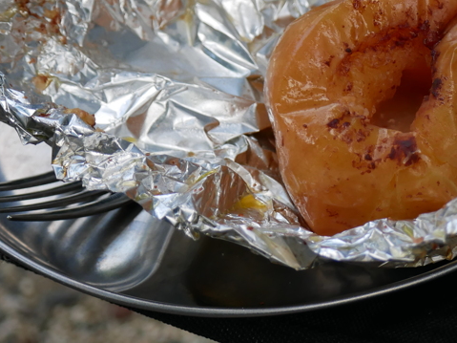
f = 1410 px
1. For this image, determine the depth of the fork tine at (73, 210). Answer in a sentence.
The z-distance from the camera to the fork tine at (73, 210) is 35.4 cm.
2. From this photo, how wide is the fork tine at (73, 210)? Answer in a sentence.
In reality, the fork tine at (73, 210) is 0.3 cm wide.
3. Camera distance of the metal fork? Answer in a sentence.
The metal fork appears at a camera distance of 36.0 cm.
4. Estimate the true distance between the metal fork at (49, 196) and the fork tine at (73, 210). Answer in a sentence.
Measured in 3D, the distance from the metal fork at (49, 196) to the fork tine at (73, 210) is 1.0 cm.
